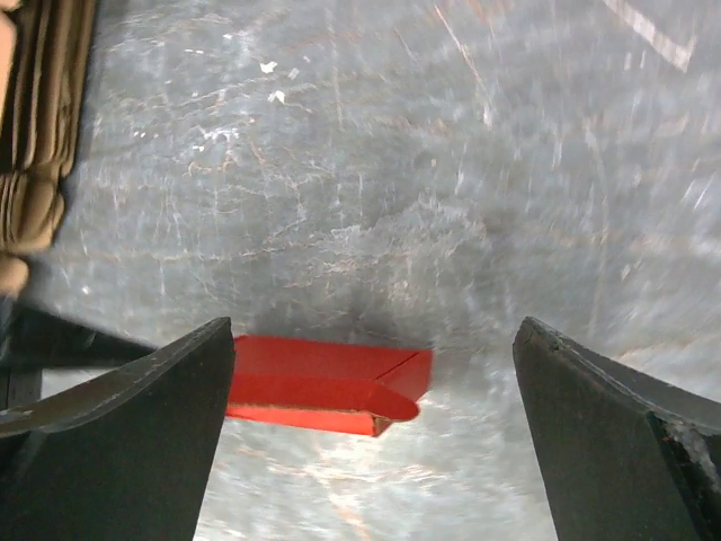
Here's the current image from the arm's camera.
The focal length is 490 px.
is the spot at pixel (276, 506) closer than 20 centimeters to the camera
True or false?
false
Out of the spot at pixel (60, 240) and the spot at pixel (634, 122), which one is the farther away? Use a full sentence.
Between the spot at pixel (60, 240) and the spot at pixel (634, 122), the more distant from the lens is the spot at pixel (60, 240).
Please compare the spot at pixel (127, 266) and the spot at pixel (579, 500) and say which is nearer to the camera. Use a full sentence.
Checking the spot at pixel (127, 266) against the spot at pixel (579, 500), the one with less depth is the spot at pixel (579, 500).
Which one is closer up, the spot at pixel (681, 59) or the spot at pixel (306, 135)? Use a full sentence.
Comparing the spot at pixel (681, 59) with the spot at pixel (306, 135), the nearer to the camera is the spot at pixel (681, 59).
